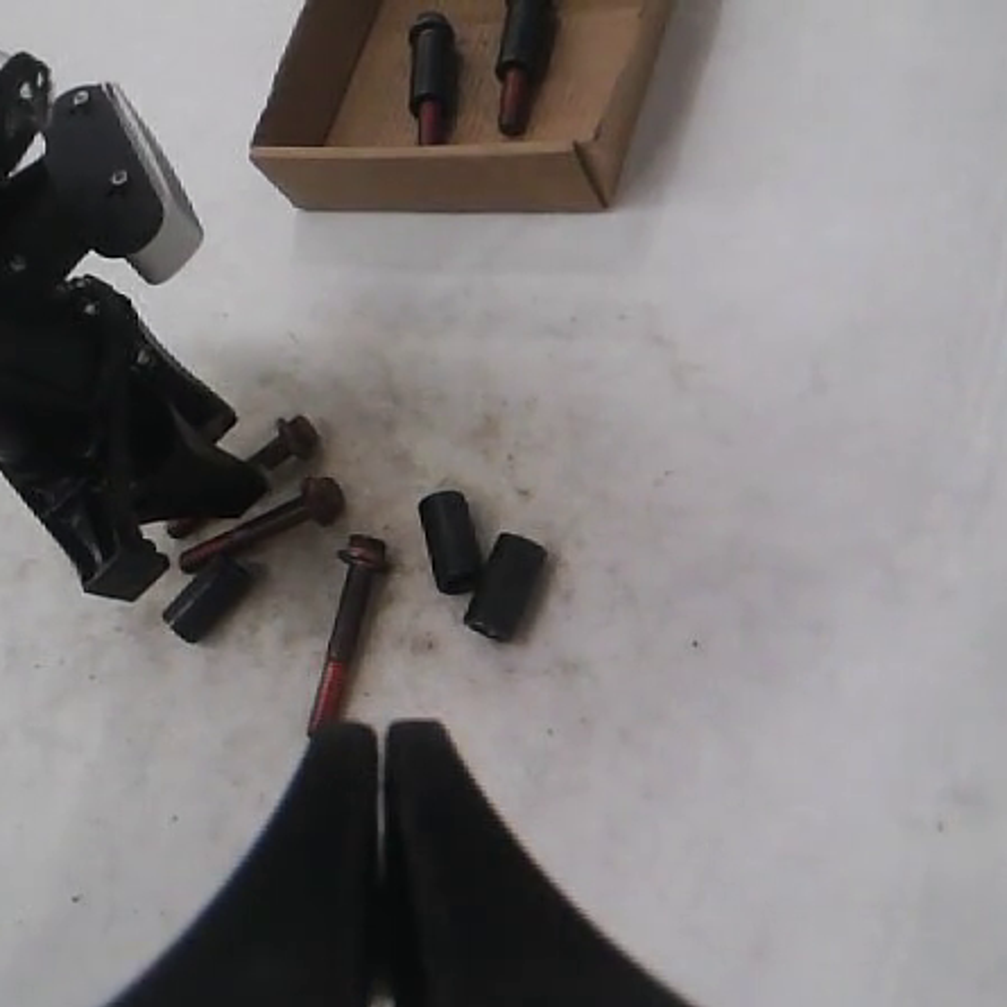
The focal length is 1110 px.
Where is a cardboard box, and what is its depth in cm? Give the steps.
Location: (435, 166)
Opposite edges: (265, 106), (641, 106)
Size in pixels = 641 - 265 = 376 px
True size ~ 16.3 cm
Depth = focal length * true size / size in pixels = 1110 * 16.3 / 376 = 48.1 cm
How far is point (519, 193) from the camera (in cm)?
43.8
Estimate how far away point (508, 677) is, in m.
0.373
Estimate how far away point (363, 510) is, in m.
0.426
